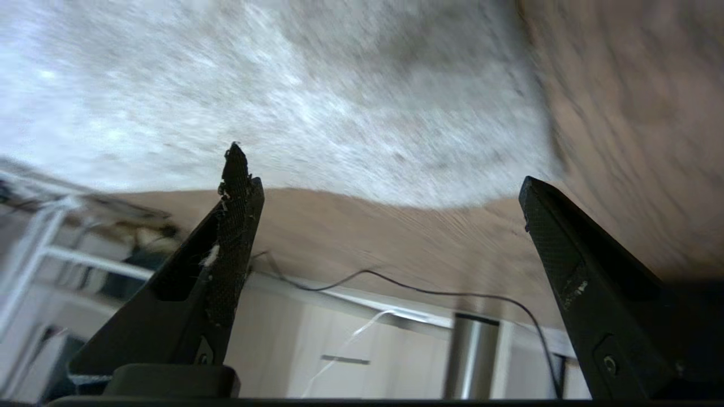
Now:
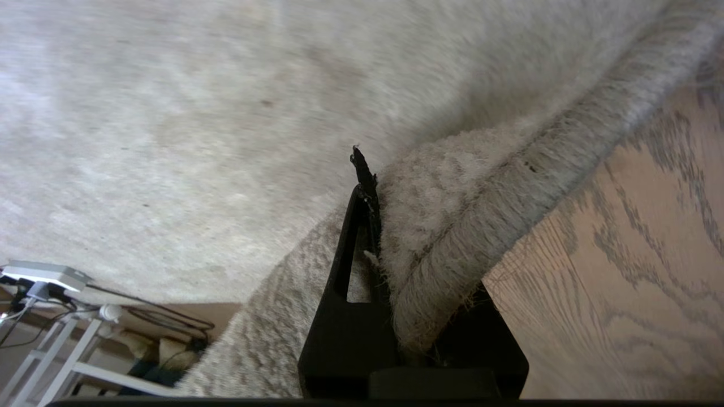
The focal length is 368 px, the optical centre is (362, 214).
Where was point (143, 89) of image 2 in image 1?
out of view
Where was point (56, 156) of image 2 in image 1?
out of view
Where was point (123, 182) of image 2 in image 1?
out of view
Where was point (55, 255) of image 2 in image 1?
out of view
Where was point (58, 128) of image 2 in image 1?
out of view
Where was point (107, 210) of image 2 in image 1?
out of view
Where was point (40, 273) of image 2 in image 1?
out of view
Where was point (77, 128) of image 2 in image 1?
out of view
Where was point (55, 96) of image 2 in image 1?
out of view
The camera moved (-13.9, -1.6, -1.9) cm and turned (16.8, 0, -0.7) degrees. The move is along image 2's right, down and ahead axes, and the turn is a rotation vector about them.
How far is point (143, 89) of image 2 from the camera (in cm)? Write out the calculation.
In image 1: out of view, so can't triangulate
Depth: about 24.8 cm
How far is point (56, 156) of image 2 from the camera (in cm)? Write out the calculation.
In image 1: out of view, so can't triangulate
Depth: about 36.4 cm
